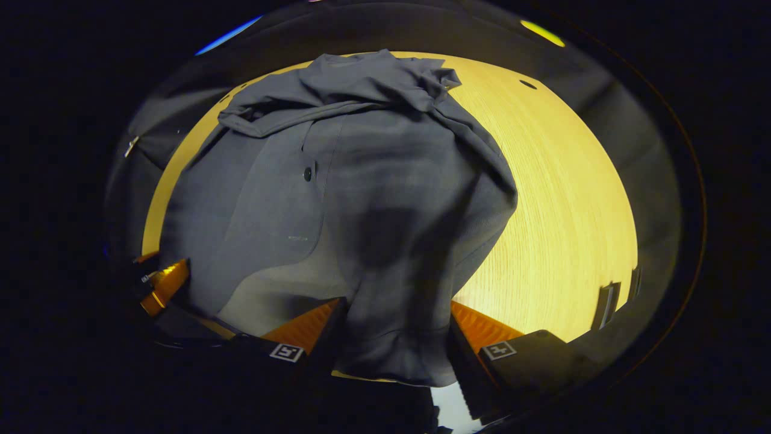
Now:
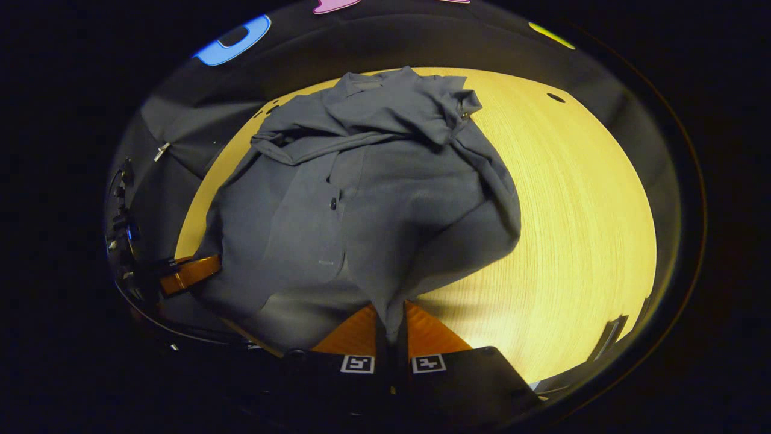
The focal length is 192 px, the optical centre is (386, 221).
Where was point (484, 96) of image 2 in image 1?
[461, 77]
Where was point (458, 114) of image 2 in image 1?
[442, 85]
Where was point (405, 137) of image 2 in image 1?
[384, 107]
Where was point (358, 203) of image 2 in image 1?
[335, 172]
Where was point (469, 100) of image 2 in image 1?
[449, 78]
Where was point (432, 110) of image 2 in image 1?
[412, 83]
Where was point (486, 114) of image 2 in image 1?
[462, 93]
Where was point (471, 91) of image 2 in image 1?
[451, 70]
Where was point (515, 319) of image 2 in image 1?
[515, 282]
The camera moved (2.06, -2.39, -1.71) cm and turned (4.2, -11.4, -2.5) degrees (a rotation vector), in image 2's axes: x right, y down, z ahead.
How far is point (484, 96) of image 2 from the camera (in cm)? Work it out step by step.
In image 1: (461, 77)
Lens distortion: too large to triangulate
Estimated depth ≈ 27.0 cm
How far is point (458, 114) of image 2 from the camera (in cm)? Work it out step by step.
In image 1: (442, 85)
Lens distortion: too large to triangulate
Estimated depth ≈ 18.9 cm
